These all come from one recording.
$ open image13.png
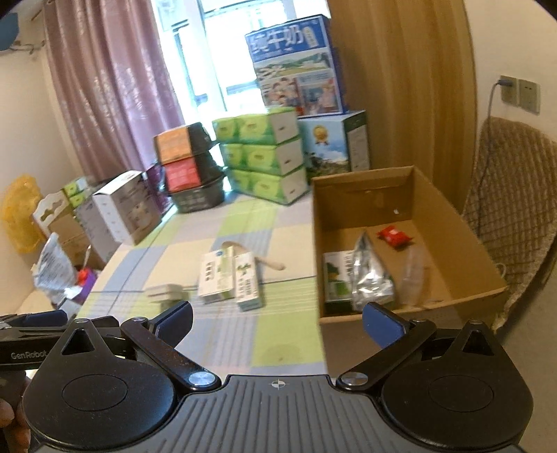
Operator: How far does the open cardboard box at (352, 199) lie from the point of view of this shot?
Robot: 50.3cm.
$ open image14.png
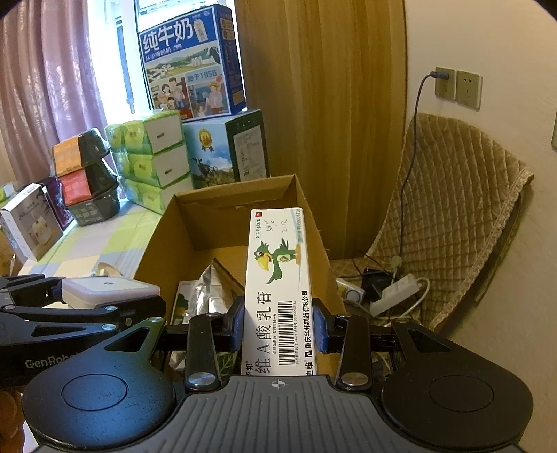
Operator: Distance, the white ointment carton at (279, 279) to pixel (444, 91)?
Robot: 69.5cm.
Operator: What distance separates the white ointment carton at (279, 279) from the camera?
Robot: 14.0cm.
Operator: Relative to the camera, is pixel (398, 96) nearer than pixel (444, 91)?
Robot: No.
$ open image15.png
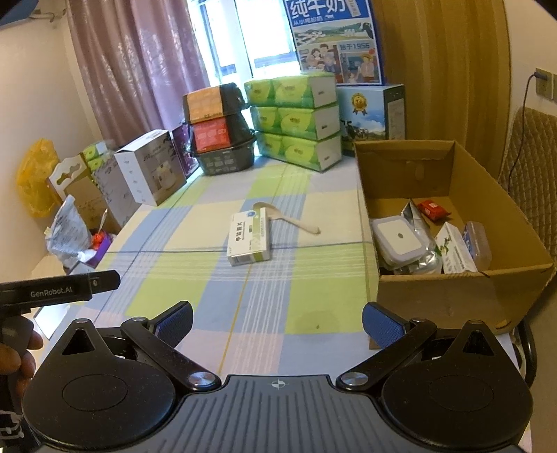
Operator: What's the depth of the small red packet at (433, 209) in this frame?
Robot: 41.3cm.
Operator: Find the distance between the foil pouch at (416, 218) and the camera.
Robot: 33.5cm.
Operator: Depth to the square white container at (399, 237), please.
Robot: 29.1cm.
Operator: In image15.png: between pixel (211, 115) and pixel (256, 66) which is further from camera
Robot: Pixel (256, 66).
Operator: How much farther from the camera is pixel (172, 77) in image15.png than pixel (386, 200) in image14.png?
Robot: 43.9cm.
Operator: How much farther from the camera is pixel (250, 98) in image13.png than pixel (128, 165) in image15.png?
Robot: 104.1cm.
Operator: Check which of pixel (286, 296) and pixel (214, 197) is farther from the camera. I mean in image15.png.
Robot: Pixel (214, 197).
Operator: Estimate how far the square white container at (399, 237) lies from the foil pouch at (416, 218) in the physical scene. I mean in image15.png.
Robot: 7.4cm.
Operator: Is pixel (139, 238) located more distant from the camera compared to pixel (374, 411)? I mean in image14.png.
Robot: Yes.
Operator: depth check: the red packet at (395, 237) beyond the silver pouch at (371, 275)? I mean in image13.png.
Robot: Yes.
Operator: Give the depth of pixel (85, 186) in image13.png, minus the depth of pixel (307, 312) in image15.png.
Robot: 91.2cm.
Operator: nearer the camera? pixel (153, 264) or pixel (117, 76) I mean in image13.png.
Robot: Pixel (153, 264).
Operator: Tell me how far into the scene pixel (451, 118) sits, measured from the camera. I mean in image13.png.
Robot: 67.0cm.
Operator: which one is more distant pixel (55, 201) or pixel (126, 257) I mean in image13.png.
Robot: Pixel (55, 201).
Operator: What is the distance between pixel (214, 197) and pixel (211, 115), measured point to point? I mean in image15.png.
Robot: 22.7cm.
